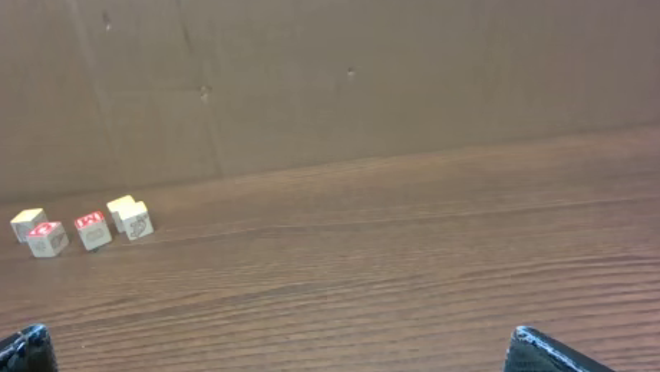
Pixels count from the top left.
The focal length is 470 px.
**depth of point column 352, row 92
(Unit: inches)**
Approximately 23.3 inches.

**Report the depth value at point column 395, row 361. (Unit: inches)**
I'd estimate 12.9 inches.

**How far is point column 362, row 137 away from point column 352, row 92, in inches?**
Looks like 2.4 inches.

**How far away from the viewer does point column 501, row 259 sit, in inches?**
It's about 16.3 inches away.

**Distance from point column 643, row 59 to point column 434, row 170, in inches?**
Around 10.6 inches, point to point.

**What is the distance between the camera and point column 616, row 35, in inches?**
About 22.3 inches from the camera.

